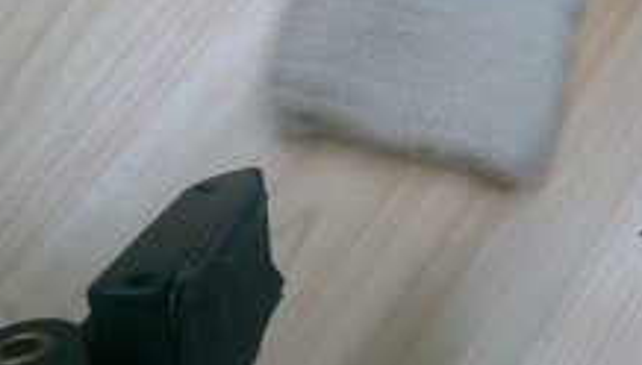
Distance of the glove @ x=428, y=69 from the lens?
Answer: The glove @ x=428, y=69 sits 172 millimeters from the camera.
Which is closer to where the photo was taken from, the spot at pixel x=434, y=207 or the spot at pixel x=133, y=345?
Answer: When the spot at pixel x=434, y=207 and the spot at pixel x=133, y=345 are compared by distance to the camera, the closer is the spot at pixel x=133, y=345.
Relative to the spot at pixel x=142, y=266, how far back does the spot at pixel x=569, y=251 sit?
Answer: The additional distance from the camera to the spot at pixel x=569, y=251, beyond the spot at pixel x=142, y=266, is 87 millimeters.
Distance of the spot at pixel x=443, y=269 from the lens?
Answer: The distance between the camera and the spot at pixel x=443, y=269 comes out to 166 millimeters.
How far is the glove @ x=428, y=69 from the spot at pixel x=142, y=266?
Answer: The vector from the glove @ x=428, y=69 to the spot at pixel x=142, y=266 has a length of 113 millimeters.
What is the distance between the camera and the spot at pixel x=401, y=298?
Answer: The spot at pixel x=401, y=298 lies at roughly 164 millimeters from the camera.
